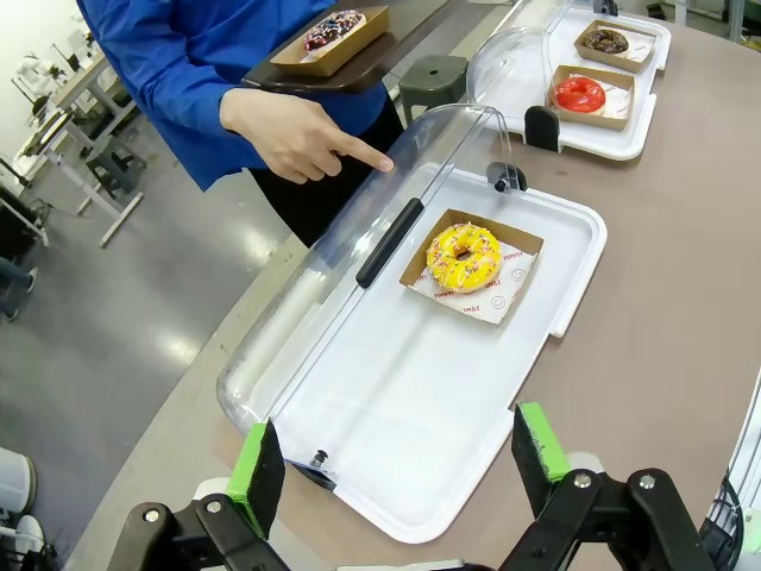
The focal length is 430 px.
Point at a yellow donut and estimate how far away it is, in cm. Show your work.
Location: (464, 258)
Edge pixels: (436, 278), (493, 236)
Size in the image = √((493 − 436)² + (278 − 236)²) = 71 px
True size ≈ 9.0 cm
Distance from the camera = focal length × true size / size in the image = 430 × 9.0 / 71 = 54.5 cm
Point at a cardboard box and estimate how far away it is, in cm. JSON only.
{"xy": [369, 35], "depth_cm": 46.1}
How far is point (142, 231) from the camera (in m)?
2.584
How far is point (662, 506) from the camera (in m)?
0.076
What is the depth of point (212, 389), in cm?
174.8
